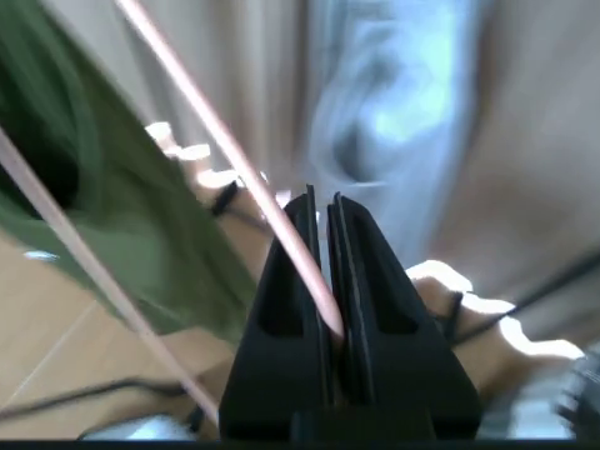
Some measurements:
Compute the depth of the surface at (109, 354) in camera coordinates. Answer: 108.7 cm
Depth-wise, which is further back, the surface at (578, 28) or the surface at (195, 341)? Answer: the surface at (195, 341)
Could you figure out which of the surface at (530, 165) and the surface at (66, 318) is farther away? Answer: the surface at (66, 318)
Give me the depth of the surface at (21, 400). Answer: 104.2 cm
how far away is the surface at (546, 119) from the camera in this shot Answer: 61.0 cm
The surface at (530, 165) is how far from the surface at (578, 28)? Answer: 25.4 cm
